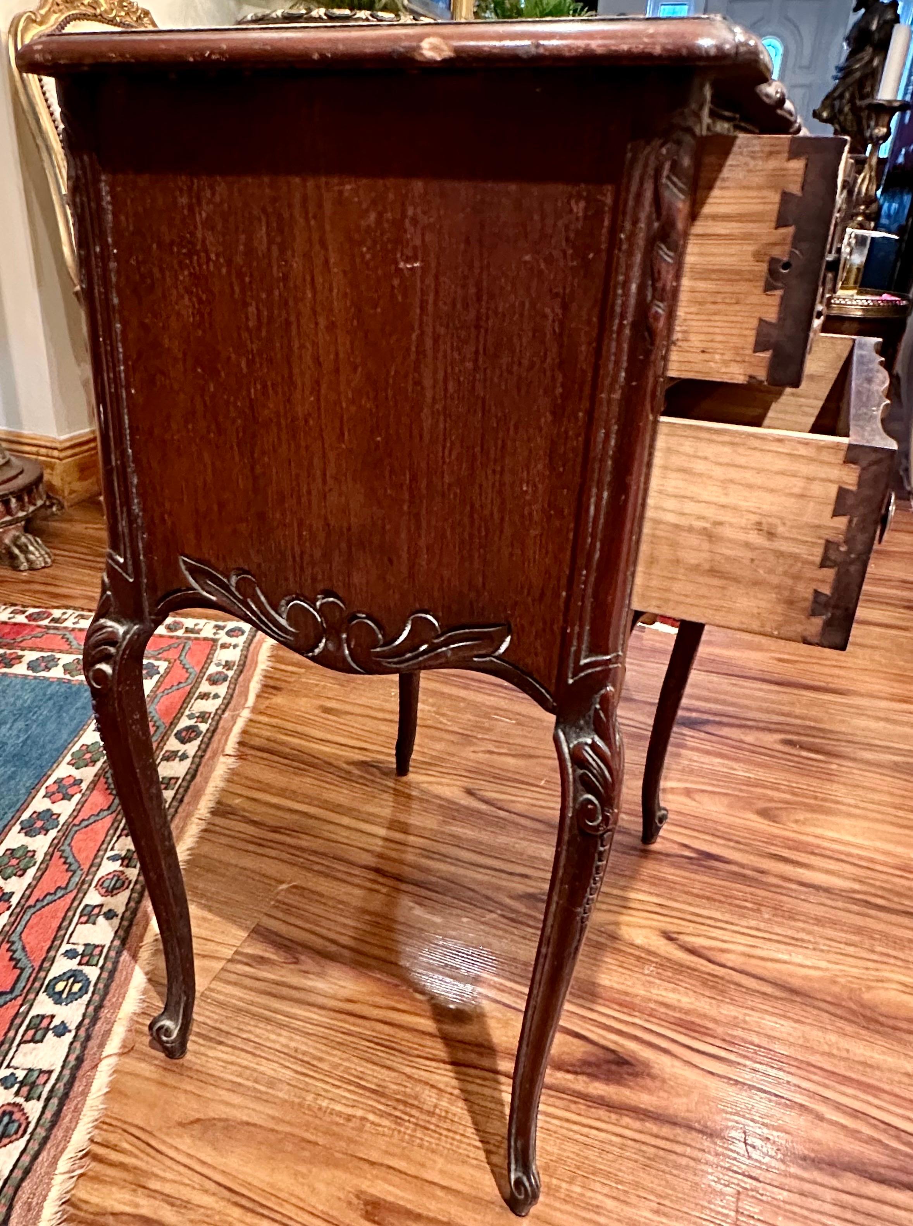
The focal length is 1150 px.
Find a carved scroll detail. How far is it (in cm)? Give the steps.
Location: (347, 628)
Endpoints: (190, 584), (496, 657)
Apparent span = √((496 - 190)² + (657 - 584)²) = 315 px
Real span ≈ 20.9 cm
Distance from the camera = focal length × real span / apparent span = 1150 × 20.9 / 315 = 76.3 cm
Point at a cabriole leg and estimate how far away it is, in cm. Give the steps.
Location: (563, 916)
Endpoints: (511, 1206), (603, 692)
Apparent span = √((603 - 511)² + (1206 - 692)²) = 522 px
Real span ≈ 34.1 cm
Distance from the camera = focal length × real span / apparent span = 1150 × 34.1 / 522 = 75.1 cm
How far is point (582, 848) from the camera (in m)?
0.738
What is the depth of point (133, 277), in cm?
72.0
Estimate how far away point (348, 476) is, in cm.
72.1
